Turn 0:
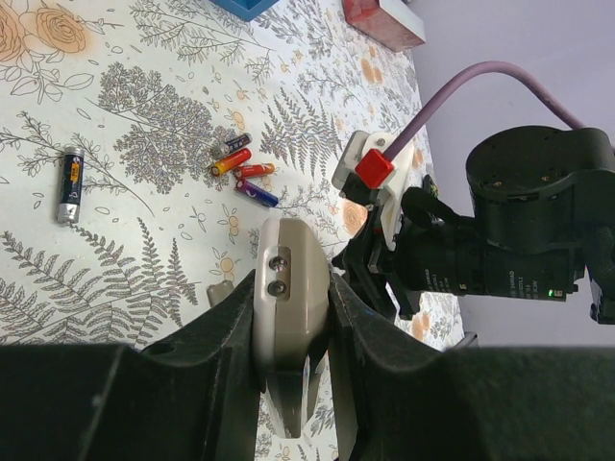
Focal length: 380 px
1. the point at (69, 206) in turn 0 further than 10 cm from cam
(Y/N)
Y
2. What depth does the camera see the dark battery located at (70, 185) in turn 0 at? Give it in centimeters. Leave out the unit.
20.3
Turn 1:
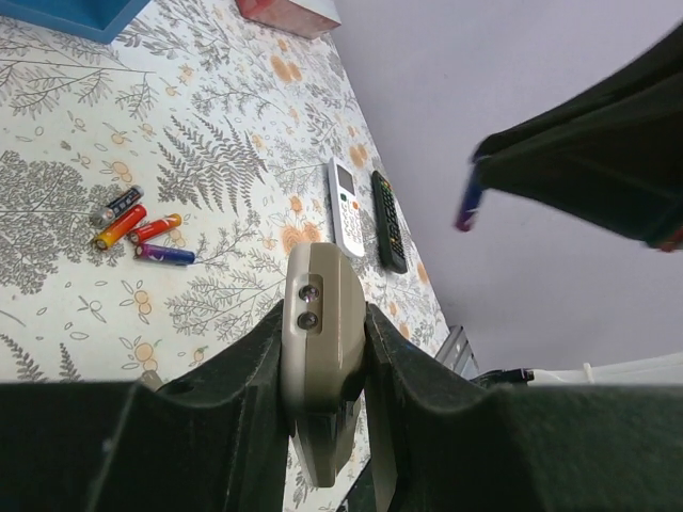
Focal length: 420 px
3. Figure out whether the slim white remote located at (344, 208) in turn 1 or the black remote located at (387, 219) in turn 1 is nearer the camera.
slim white remote
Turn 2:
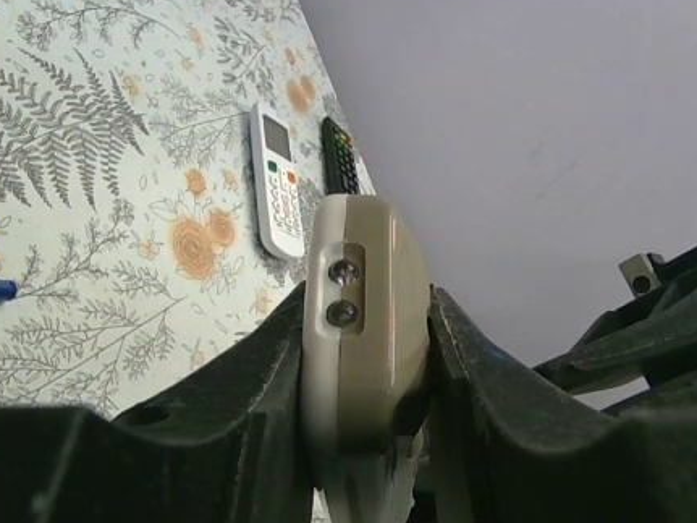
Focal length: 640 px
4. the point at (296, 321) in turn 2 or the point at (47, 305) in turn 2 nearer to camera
point at (296, 321) in turn 2
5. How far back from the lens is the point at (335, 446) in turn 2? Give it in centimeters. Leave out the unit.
9.9
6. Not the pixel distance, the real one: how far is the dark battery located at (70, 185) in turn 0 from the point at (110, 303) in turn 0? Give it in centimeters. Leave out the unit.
6.9
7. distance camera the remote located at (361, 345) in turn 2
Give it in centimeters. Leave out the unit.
10.1
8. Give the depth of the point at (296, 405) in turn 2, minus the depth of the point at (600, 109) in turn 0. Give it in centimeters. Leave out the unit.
-54.7
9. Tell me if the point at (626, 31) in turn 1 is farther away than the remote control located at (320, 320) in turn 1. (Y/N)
Y
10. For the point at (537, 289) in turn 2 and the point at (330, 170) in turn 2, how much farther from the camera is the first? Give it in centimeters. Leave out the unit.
12.3
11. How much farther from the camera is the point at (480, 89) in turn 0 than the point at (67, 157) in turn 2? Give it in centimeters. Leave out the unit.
38.3
